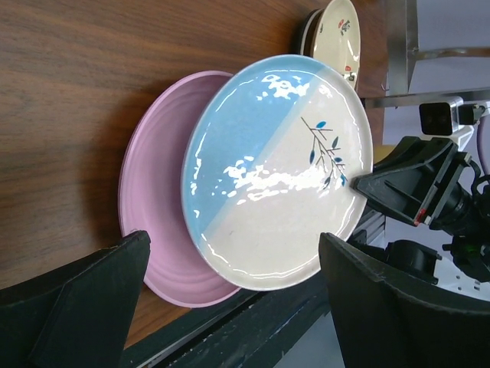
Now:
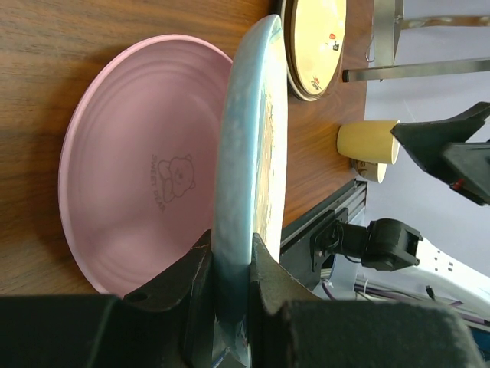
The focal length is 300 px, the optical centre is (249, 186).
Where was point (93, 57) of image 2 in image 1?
[147, 89]
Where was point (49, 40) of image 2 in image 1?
[117, 77]
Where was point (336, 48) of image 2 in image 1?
[352, 79]
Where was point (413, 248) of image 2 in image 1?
[430, 267]
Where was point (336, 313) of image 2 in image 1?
on the gripper
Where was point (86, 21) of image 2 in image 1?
[144, 61]
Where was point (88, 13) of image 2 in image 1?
[146, 56]
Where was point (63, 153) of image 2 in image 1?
[124, 163]
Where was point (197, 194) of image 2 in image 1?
hidden
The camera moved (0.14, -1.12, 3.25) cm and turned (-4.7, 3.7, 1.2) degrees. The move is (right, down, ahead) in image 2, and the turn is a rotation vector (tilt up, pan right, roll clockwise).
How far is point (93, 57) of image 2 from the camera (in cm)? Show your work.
Match in image 1: (147, 89)
Lens distortion: small
Without the rotation = (147, 89) rotated by (4.7, -3.7, -1.2) degrees = (119, 61)
Shift in x = 119 - 93 = 26 px
Pixels from centre = 119 - 249 = -130 px
Depth = (focal length * move right - pixels from centre * move ahead) / shift = (300 * 0.14 - (-130) * 3.25) / 26 = (42 - (-422.5)) / 26 = 464.5 / 26 = 17.9 cm
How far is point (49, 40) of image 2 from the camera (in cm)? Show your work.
Match in image 1: (117, 77)
Lens distortion: small
Without the rotation = (117, 77) rotated by (4.7, -3.7, -1.2) degrees = (85, 47)
Shift in x = 85 - 49 = 36 px
Pixels from centre = 85 - 249 = -164 px
Depth = (focal length * move right - pixels from centre * move ahead) / shift = (300 * 0.14 - (-164) * 3.25) / 36 = (42 - (-533)) / 36 = 575 / 36 = 16.0 cm
